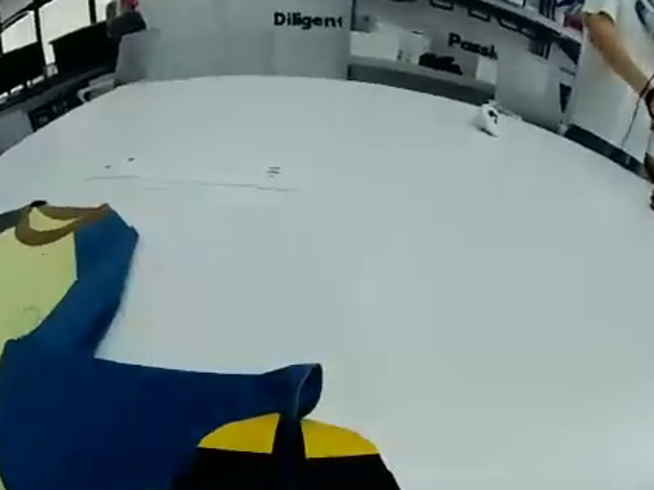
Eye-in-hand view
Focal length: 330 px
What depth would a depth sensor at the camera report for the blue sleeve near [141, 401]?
Approx. 5.0 inches

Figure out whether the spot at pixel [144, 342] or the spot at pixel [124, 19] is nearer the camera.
The spot at pixel [144, 342]

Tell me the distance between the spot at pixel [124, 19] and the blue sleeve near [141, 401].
Approx. 104.3 inches

